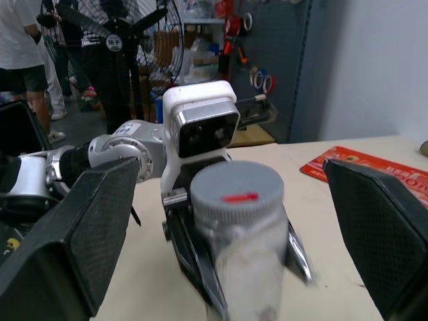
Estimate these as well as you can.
point 370,38 z distance from camera: 90.2 cm.
distance point 176,199 to point 348,209: 12.3 cm.
line length point 388,262 to point 370,38: 106.7 cm.
